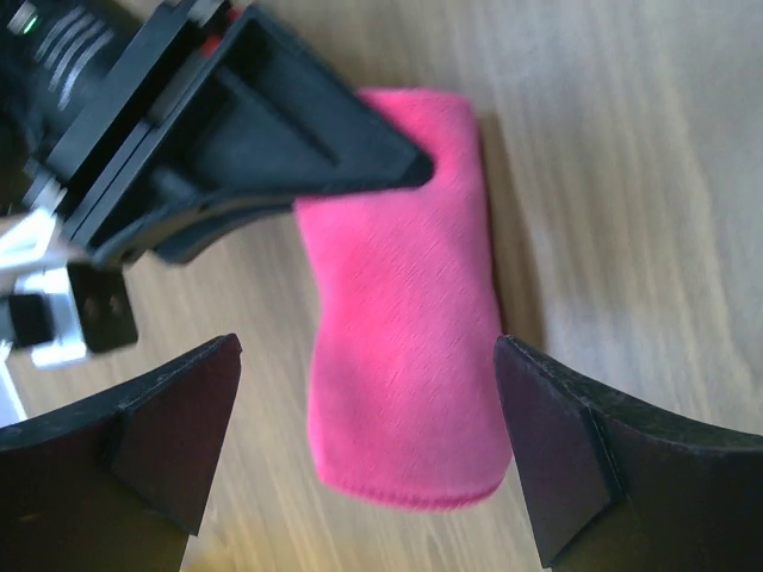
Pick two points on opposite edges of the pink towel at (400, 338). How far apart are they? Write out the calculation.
Actual span ≈ 15.3 cm
Opposite edges: (379, 91), (415, 507)
Span in the image = √((415 − 379)² + (507 − 91)²) = 418 px
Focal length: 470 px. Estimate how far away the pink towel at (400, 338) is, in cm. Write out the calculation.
Distance = focal length × actual span / span in the image = 470 × 15.3 / 418 = 17.2 cm
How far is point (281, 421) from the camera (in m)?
0.304
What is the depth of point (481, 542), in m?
0.250
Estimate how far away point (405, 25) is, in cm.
19.4
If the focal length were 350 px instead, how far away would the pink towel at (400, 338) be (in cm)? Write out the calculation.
Distance = focal length × actual span / span in the image = 350 × 15.3 / 418 = 12.8 cm
